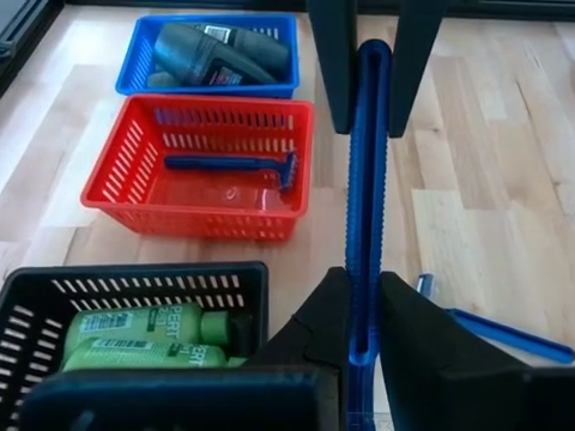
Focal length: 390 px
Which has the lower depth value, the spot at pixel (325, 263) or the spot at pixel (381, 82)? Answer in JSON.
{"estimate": "spot at pixel (381, 82)"}

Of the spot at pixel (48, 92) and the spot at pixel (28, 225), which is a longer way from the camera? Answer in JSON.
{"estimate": "spot at pixel (48, 92)"}

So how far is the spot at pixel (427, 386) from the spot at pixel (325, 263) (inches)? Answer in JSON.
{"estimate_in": 9.1}

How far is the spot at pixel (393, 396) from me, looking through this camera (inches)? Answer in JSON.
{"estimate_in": 3.2}

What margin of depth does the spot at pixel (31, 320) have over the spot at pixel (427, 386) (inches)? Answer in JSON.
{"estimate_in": 7.6}

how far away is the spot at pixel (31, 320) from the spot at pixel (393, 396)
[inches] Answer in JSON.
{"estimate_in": 9.9}

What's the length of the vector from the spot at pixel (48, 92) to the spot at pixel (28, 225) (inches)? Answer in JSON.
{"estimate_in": 6.6}

